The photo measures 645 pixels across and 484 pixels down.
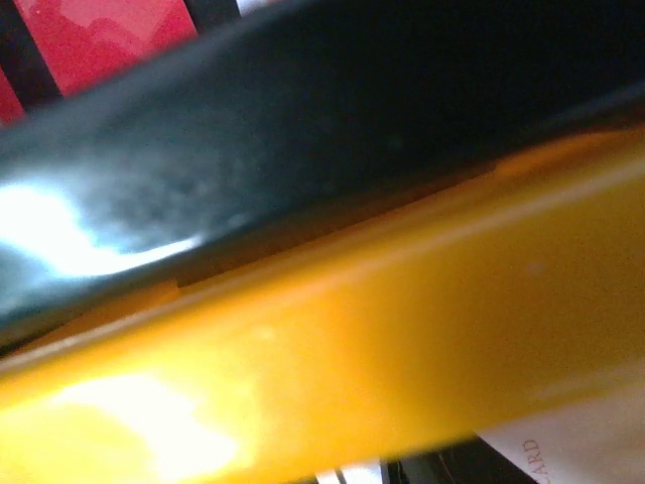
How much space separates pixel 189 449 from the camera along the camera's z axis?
0.049m

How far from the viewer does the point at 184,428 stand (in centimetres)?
4.8
